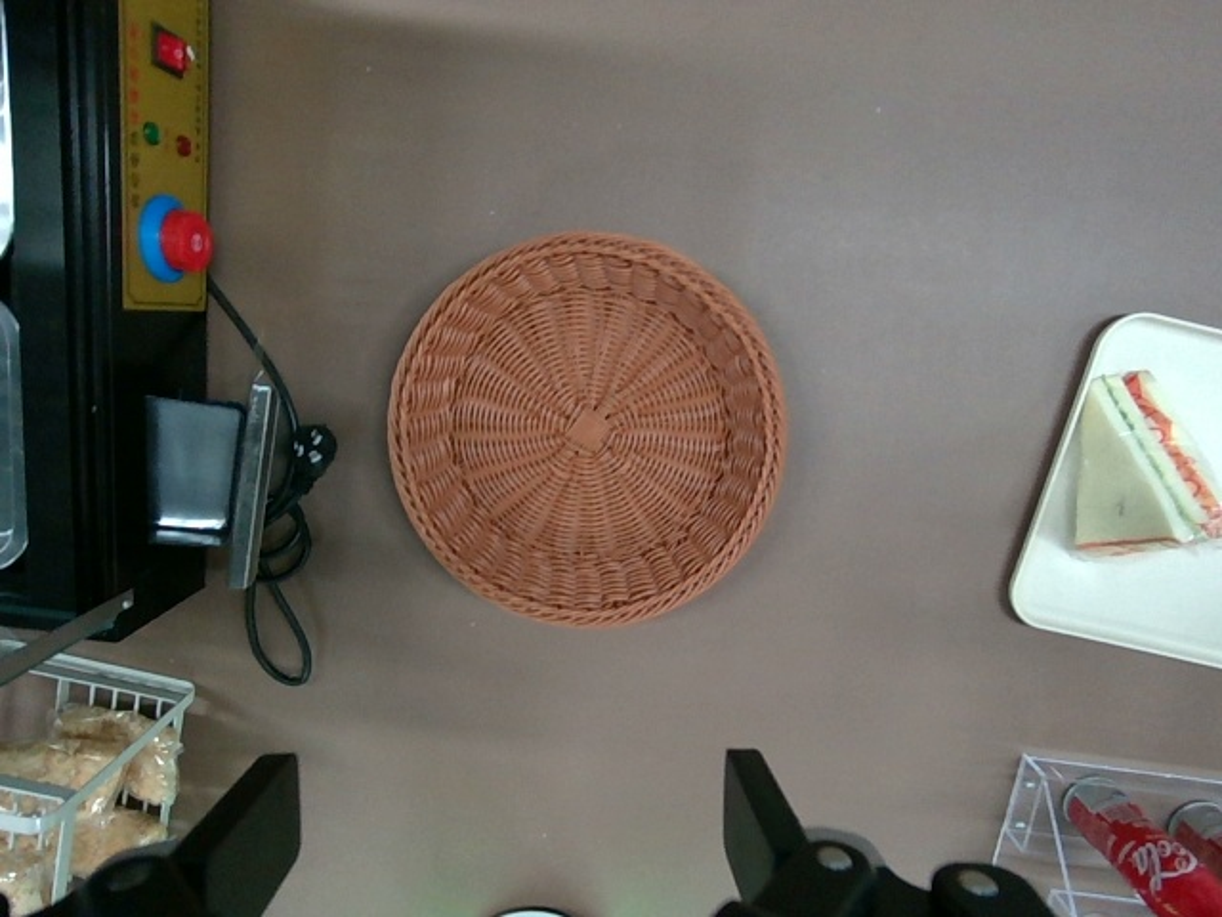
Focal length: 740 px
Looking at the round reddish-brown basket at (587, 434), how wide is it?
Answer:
28.8 centimetres.
